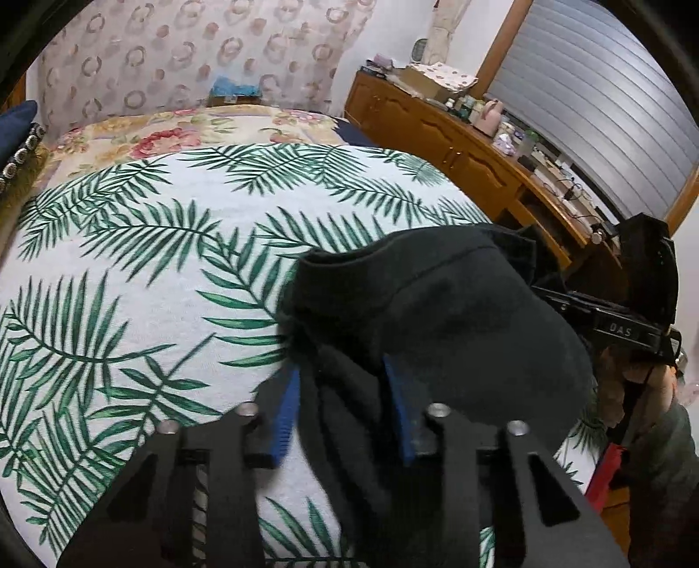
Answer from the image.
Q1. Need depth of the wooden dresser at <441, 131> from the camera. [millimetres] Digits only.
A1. 1173

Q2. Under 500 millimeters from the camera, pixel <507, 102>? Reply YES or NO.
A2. NO

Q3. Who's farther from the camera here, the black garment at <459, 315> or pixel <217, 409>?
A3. black garment at <459, 315>

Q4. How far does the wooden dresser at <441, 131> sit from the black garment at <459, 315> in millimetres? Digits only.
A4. 1425

